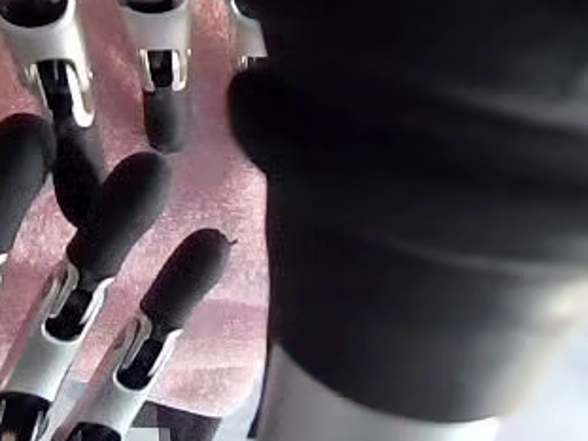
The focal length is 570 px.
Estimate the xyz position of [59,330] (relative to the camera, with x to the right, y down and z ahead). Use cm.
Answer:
(-6.0, 2.8, 14.1)

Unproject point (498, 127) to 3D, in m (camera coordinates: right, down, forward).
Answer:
(0.018, -0.008, 0.054)

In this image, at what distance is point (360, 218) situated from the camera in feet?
0.200

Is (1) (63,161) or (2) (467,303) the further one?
(1) (63,161)

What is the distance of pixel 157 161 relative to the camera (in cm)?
13.1

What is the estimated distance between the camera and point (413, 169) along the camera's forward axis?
0.055 metres

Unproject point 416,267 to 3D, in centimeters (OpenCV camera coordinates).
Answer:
(1.3, 0.5, 6.1)

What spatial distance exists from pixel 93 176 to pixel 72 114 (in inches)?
0.73

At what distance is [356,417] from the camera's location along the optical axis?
7.0cm

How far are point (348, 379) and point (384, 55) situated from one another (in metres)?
0.038

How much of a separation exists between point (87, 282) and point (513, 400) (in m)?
0.104

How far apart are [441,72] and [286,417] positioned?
0.154 ft

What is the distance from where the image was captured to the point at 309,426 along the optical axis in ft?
0.237

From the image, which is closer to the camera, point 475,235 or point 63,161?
point 475,235

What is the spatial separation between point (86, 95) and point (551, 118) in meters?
0.121

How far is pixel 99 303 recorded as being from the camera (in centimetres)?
14.5

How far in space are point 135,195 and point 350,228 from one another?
0.080 m

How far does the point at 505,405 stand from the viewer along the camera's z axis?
0.070 metres

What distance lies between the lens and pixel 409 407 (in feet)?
0.227

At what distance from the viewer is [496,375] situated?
6.7cm

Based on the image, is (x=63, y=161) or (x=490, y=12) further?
(x=63, y=161)
